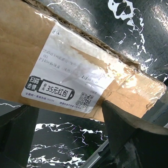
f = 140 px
Input: side-to-side offset of the white label near (64,80) from fingertips
Output: It's 4 millimeters to the left.
Input: What distance is the white label near (64,80) from the camera at?
Output: It's roughly 114 millimeters from the lens.
